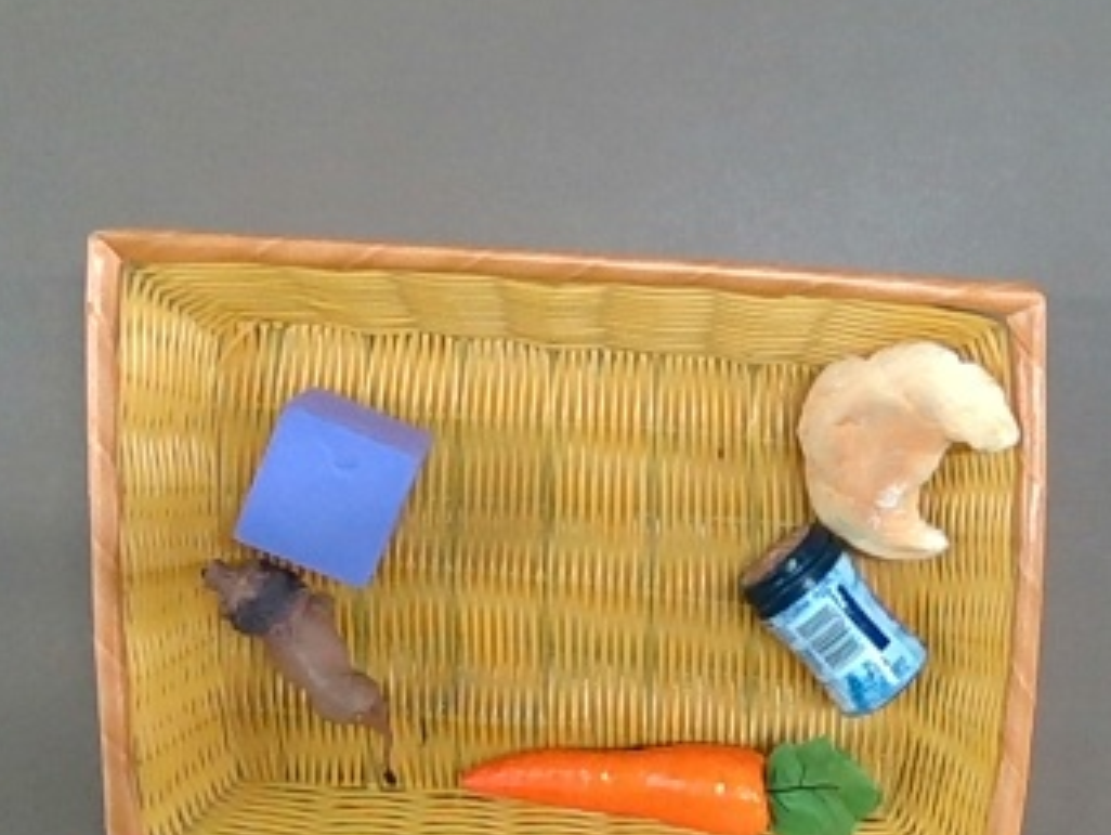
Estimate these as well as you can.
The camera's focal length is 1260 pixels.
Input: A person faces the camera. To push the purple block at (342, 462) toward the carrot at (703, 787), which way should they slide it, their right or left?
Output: left
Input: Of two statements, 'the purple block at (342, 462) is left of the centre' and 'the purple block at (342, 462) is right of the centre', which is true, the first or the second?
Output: the first
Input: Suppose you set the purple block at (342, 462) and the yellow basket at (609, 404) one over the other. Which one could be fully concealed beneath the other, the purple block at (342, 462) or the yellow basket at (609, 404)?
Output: the purple block
